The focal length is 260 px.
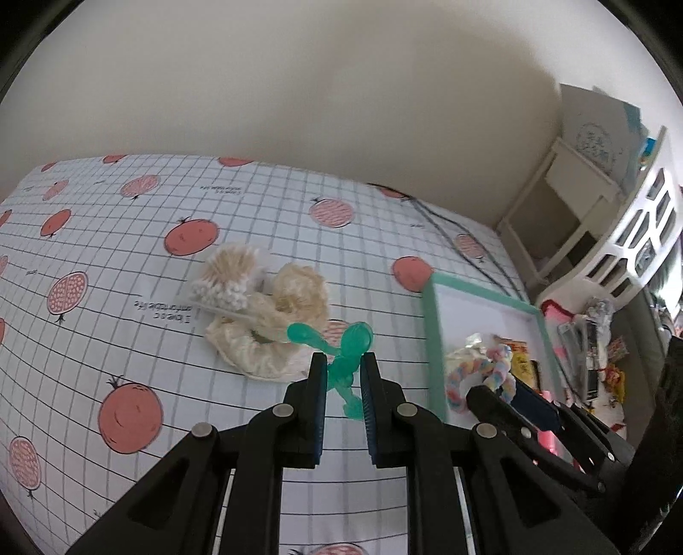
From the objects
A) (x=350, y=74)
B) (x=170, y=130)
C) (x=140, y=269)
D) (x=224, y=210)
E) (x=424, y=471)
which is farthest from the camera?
(x=170, y=130)

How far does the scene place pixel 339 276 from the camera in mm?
303

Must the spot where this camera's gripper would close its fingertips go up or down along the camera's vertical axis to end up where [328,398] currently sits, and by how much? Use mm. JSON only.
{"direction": "down", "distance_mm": 57}

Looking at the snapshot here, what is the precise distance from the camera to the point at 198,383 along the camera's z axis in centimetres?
19.0

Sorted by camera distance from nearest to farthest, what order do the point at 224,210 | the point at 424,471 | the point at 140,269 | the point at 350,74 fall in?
the point at 424,471
the point at 140,269
the point at 224,210
the point at 350,74

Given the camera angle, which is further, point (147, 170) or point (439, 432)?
point (147, 170)

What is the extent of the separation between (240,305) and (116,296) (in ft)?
0.50

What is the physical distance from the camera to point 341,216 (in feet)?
1.22

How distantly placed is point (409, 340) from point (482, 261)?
0.823 feet

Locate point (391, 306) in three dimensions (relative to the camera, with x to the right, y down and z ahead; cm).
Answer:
(5.9, 1.5, 29.8)

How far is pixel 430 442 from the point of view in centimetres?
6.1

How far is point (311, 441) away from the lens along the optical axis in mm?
67

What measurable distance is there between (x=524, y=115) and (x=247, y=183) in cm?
57.7

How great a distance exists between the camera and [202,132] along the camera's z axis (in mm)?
410

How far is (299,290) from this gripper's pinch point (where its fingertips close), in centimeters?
11.1

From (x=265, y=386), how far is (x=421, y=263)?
0.873 ft

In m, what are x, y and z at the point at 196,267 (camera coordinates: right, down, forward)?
(-0.157, -0.029, 0.255)

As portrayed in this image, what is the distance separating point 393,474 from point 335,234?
11.37 inches

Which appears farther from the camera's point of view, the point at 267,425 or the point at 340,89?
the point at 340,89

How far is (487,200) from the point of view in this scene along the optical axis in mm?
543

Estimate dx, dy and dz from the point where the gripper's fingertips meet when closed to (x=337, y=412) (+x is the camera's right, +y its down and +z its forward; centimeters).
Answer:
(-0.2, 6.8, 8.1)

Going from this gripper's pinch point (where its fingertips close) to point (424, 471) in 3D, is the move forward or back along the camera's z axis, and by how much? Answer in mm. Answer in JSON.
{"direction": "back", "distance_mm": 79}

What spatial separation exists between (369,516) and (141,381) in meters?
0.23

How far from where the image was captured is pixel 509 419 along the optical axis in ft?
0.36

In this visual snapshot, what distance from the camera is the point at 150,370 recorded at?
18.0cm

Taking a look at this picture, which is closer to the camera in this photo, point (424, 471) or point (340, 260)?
point (424, 471)

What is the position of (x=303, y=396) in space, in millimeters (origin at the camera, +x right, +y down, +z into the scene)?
(-13, 36, 86)
